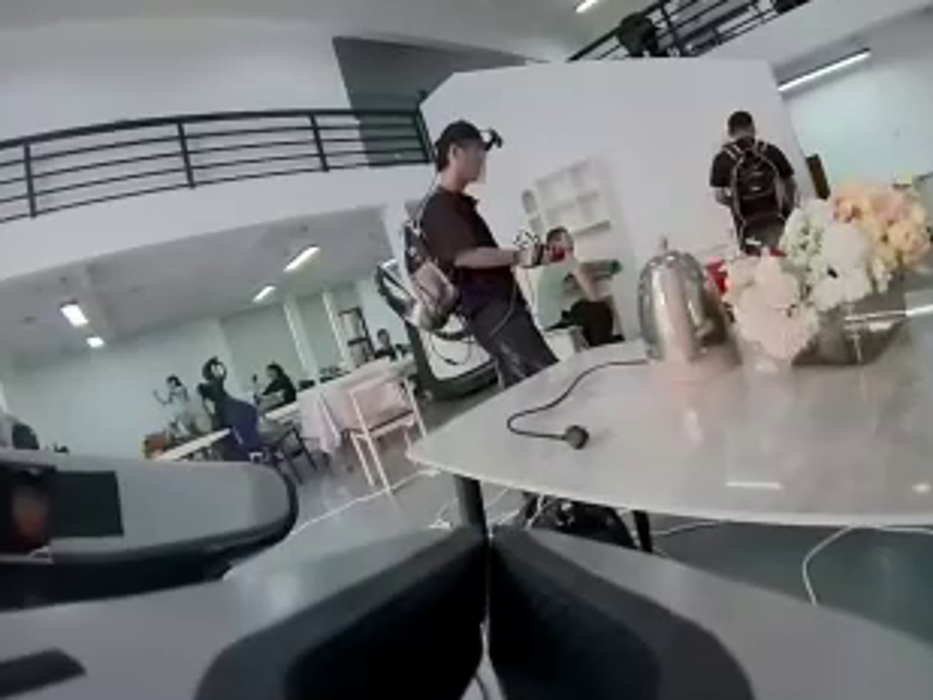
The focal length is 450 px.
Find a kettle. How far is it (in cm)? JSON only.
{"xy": [680, 318], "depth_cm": 67.8}
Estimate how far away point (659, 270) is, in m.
0.719
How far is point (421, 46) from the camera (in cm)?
625.3
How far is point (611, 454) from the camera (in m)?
0.537
